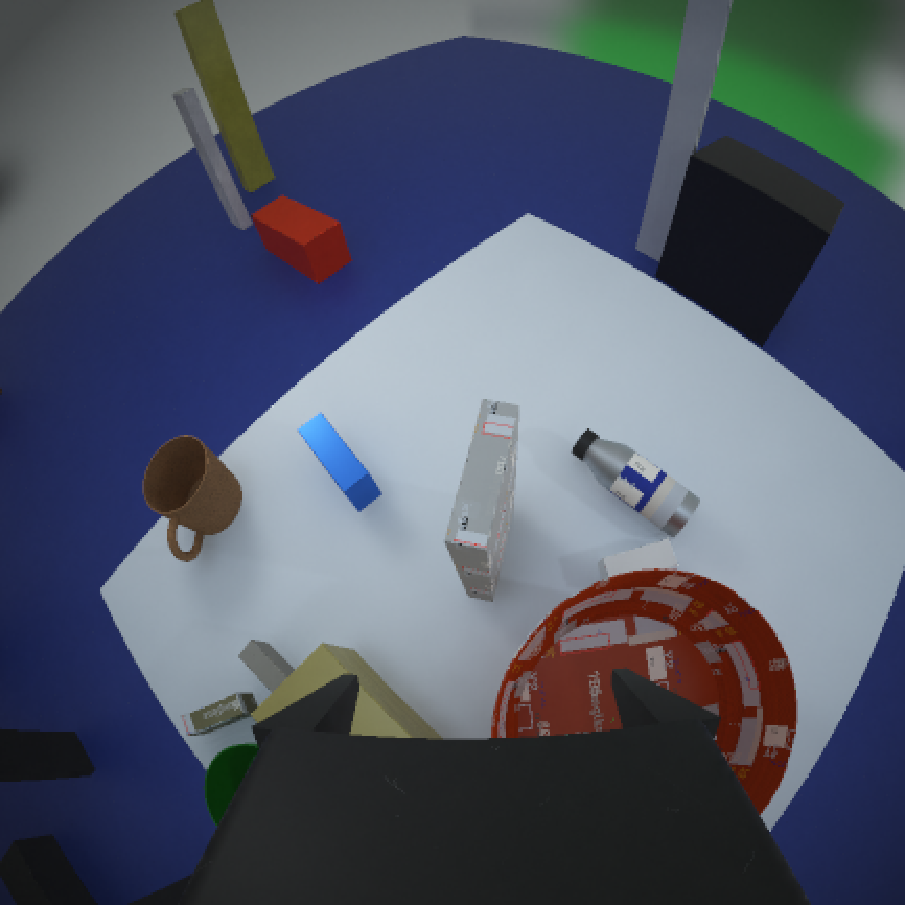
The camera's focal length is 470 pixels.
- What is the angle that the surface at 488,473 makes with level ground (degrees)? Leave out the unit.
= 0
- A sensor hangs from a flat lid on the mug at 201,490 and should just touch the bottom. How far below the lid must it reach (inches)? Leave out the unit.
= 3.0
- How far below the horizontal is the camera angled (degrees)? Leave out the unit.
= 62
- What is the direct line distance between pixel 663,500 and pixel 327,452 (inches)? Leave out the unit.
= 12.5
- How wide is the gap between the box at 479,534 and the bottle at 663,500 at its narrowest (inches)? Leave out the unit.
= 3.0
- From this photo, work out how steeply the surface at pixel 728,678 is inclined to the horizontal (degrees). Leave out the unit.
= 68
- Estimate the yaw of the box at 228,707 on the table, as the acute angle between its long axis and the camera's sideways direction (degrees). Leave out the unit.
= 26
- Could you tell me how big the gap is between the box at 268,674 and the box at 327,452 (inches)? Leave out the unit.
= 6.4
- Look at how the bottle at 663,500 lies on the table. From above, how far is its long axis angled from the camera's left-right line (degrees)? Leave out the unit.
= 42
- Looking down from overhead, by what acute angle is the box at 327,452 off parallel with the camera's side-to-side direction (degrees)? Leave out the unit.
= 51
